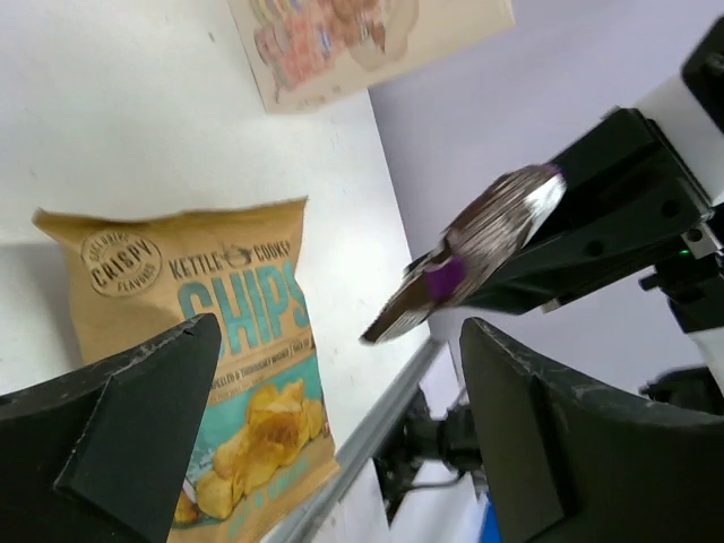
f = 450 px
[INFO] depth to the point at x=444, y=224 (millimetres): 848
[INFO] farther object (the point at x=267, y=497 | the point at x=423, y=506): point at x=423, y=506
[INFO] range the point at x=423, y=506 to the point at x=267, y=497 (millimetres): 458
[INFO] straight-line distance the point at x=91, y=147 to the point at x=63, y=167 (millimetres): 28
[INFO] the point at x=610, y=350 to the point at x=444, y=224 dist (millimetres): 371
[INFO] distance camera to the point at x=63, y=167 (millimetres): 302
